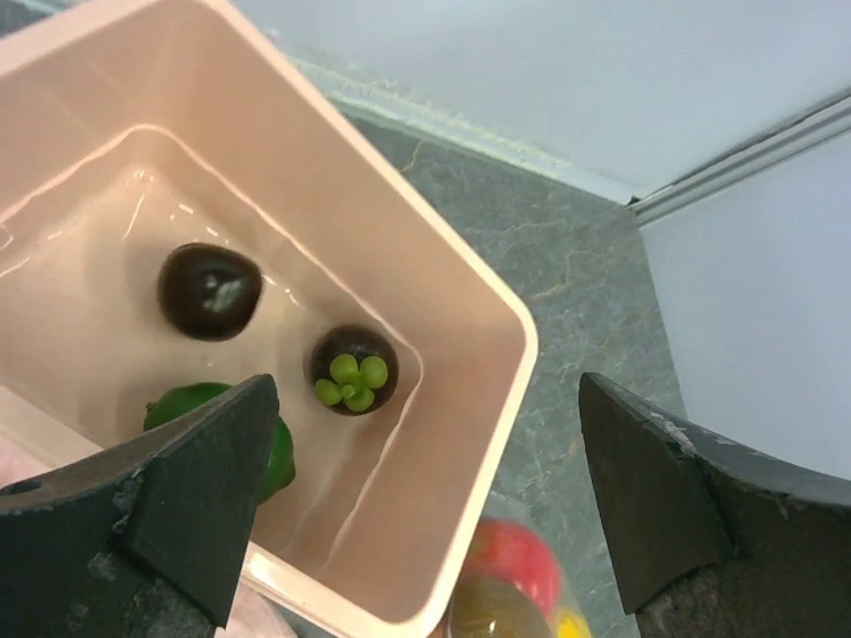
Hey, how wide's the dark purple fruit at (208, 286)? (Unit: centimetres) 6
